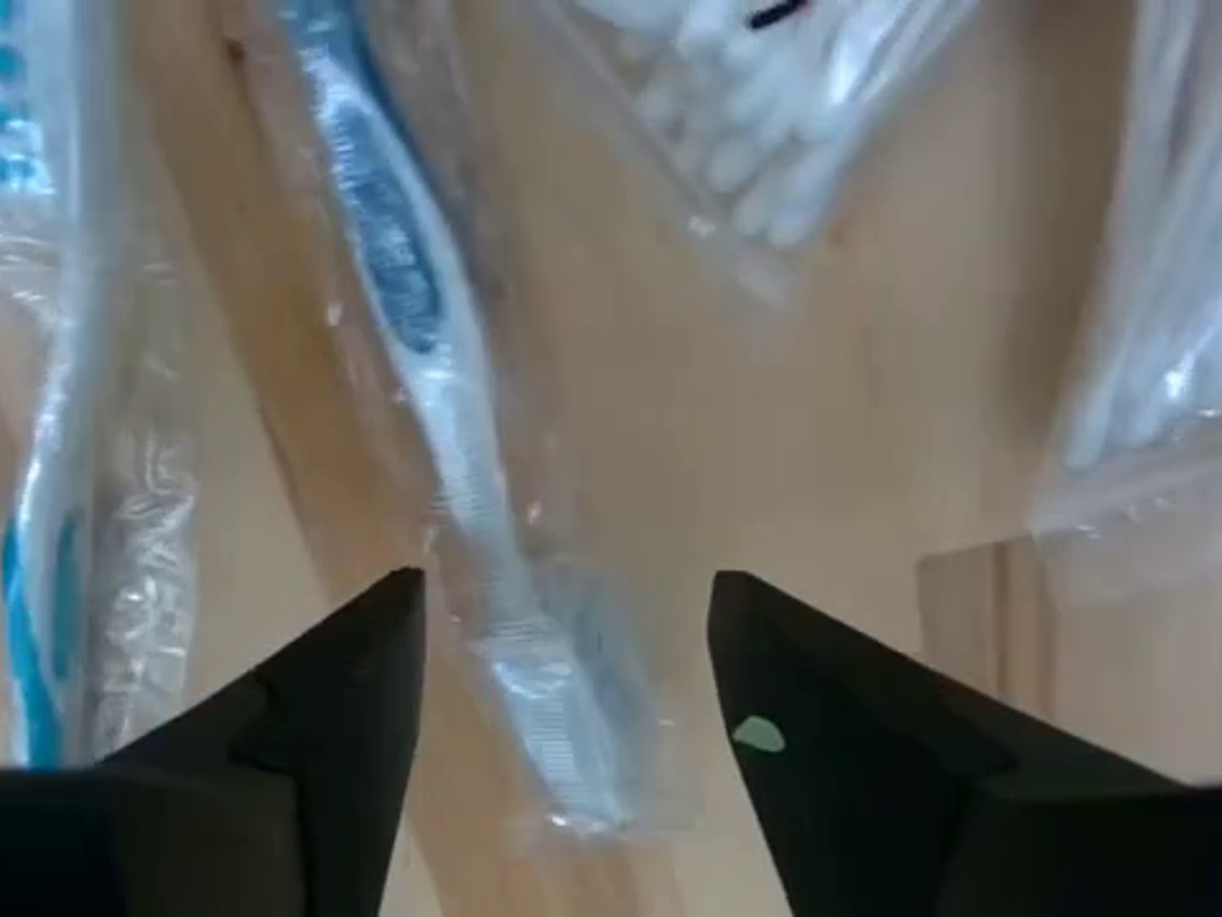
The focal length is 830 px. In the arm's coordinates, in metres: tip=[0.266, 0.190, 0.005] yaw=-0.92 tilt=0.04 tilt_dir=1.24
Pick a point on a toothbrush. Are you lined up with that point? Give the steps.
Toothbrush: at (568, 683)
Going straight down, the gripper lands at: (565, 548)
Offset right in the picture ≈ 0.001 m
Offset up in the picture ≈ -0.023 m
Picture right, in the arm's axes = (cos(yaw), sin(yaw)) = (cos(-0.92), sin(-0.92)) = (0.606, -0.796)
Picture up, in the arm's axes = (-sin(yaw), cos(yaw)) = (0.796, 0.606)
Move = offset right × picture right + offset up × picture up = 0.001 × (0.606, -0.796) + (-0.023) × (0.796, 0.606) = (-0.018, -0.015) m
New position = tip + move = (0.266, 0.190) + (-0.018, -0.015) = (0.248, 0.175) m
Distance to move = √((-0.018)² + (-0.015)²) = 0.023 m
Lined up (within 0.02 m)? 0.023 ≥ 0.02, so no
